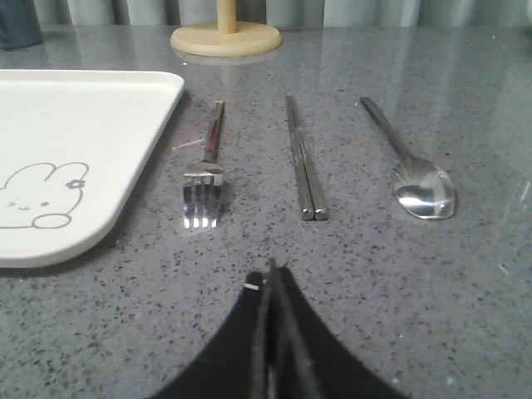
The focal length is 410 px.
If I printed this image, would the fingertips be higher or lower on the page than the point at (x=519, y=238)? lower
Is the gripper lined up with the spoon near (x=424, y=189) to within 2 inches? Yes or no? no
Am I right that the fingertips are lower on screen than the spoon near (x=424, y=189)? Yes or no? yes
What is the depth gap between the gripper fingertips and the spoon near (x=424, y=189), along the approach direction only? 13.5 centimeters
